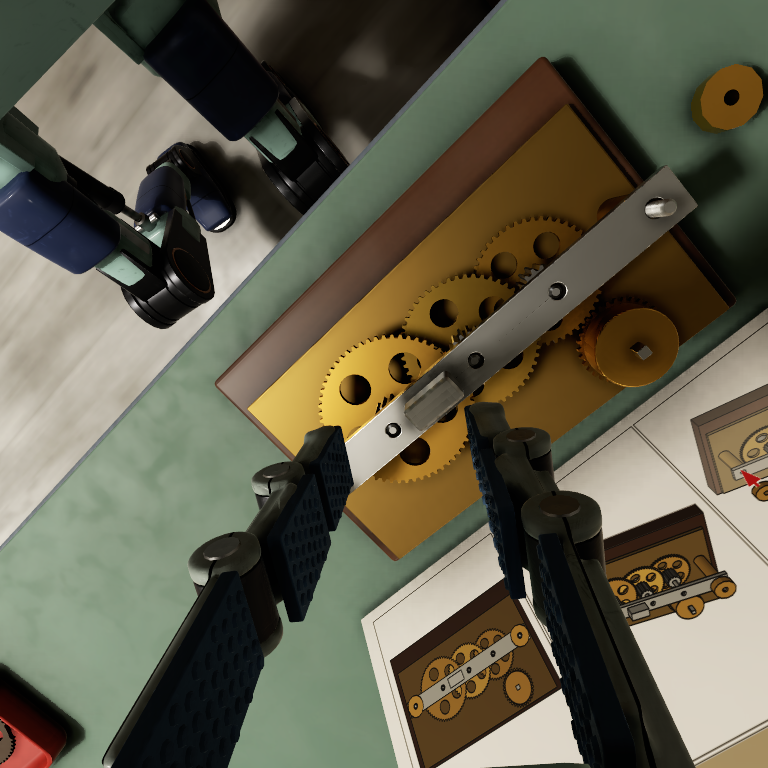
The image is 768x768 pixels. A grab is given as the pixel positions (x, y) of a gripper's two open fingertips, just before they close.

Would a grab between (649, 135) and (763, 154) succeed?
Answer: No

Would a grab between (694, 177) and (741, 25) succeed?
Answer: Yes

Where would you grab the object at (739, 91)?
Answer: [[702, 50], [730, 155]]

